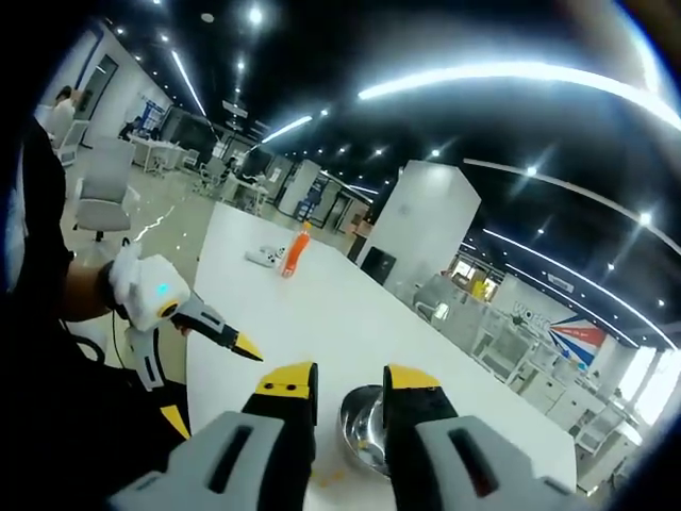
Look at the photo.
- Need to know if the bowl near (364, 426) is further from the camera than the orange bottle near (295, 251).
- No
